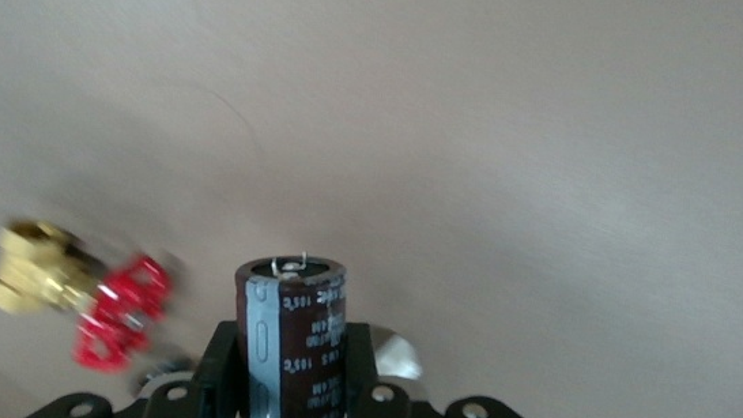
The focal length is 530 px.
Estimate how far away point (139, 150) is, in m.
0.242
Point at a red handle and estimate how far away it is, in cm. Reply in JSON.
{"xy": [121, 309], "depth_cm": 21.0}
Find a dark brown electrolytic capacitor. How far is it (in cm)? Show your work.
Location: (294, 330)
Endpoints: (242, 355), (343, 355)
Apparent span = 343 - 242 = 101 px
Physical span: about 2.7 cm
Distance = focal length * physical span / apparent span = 530 * 2.7 / 101 = 14.2 cm
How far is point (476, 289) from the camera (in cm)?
26.2
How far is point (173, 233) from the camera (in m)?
0.249
